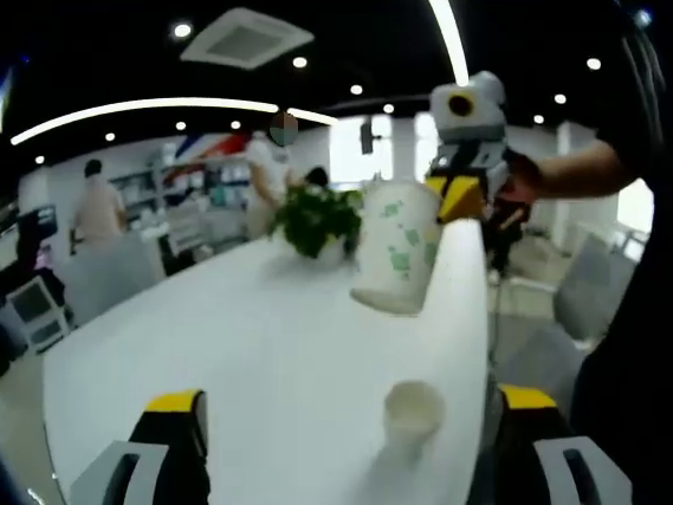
**Question:** With only the camera's flash lighting them and equally reflective surfaces, which should I tell someone will look brighter, the green-patterned paper cup at (396, 247) or the plain paper cup at (413, 413)?
**Answer:** The green-patterned paper cup.

**Question:** In a depth map coloured red for near and blue for far, would the plain paper cup at (413, 413) be redder than the green-patterned paper cup at (396, 247)?
**Answer:** No.

